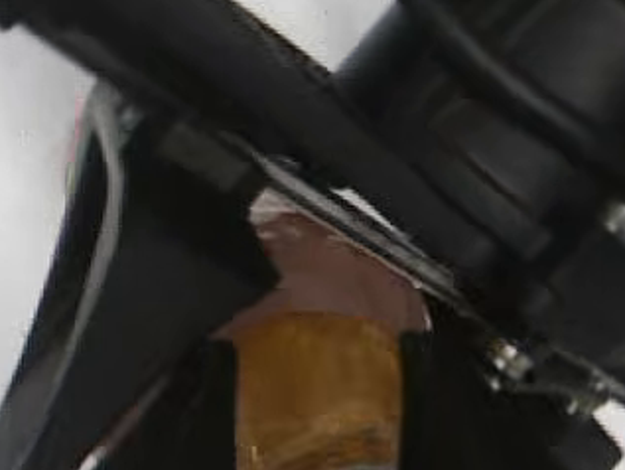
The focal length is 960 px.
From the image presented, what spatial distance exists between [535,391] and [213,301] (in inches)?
2.51

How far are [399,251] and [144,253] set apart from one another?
0.129ft

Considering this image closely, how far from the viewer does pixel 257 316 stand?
5.55 inches

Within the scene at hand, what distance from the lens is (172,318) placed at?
0.133 meters

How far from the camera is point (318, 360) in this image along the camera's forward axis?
0.134m

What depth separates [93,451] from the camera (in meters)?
0.143

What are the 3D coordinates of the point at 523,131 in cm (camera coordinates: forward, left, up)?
(12.8, -2.8, 1.4)

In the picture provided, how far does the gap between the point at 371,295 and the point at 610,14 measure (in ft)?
0.177

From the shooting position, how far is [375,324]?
14.6cm

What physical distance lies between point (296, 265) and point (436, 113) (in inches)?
1.35

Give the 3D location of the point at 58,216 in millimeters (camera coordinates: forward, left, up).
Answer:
(311, 81, 6)

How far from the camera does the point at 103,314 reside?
13.0 cm

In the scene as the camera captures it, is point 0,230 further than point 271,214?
Yes

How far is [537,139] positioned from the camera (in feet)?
0.419

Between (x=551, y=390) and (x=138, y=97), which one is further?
(x=551, y=390)

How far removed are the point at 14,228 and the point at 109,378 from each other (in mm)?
186

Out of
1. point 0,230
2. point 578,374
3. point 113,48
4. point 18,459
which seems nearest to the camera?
point 113,48

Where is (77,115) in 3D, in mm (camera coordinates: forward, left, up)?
(303, 73, 37)

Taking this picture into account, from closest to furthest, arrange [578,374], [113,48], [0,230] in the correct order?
[113,48], [578,374], [0,230]

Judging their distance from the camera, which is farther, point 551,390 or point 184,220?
point 551,390

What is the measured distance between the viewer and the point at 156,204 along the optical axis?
12.5 centimetres

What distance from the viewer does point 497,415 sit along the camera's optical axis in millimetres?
98
